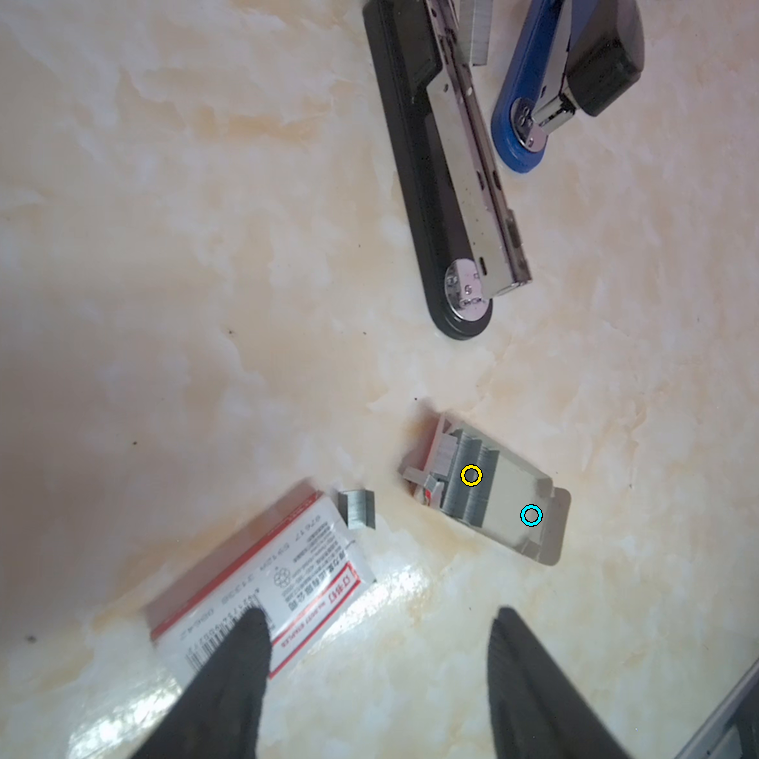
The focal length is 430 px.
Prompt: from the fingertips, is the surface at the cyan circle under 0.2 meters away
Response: yep

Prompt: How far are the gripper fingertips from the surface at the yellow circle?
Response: approximately 0.118 meters

